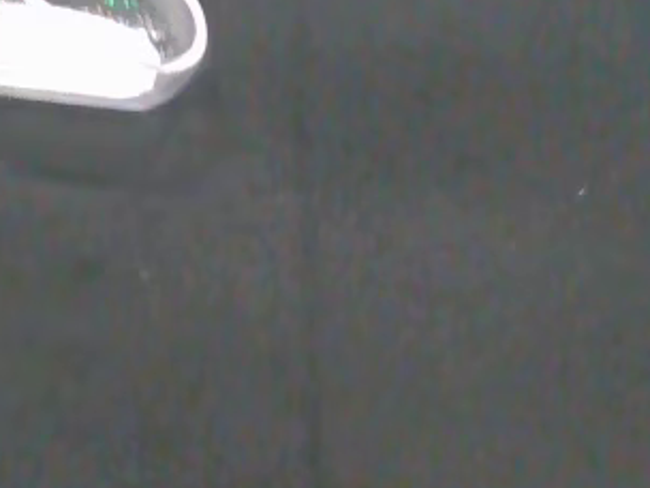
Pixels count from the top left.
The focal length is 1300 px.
i need the depth for the spot at pixel (589, 187)
Tell me briefly. Depth: 31.2 cm.
What distance is the weighing funnel at (18, 39) from the camera at? Tell me briefly. Roughly 28.2 cm from the viewpoint.
How far does the spot at pixel (458, 240) lie from the point of view of this shot? Tell me briefly. About 29.2 cm from the camera.
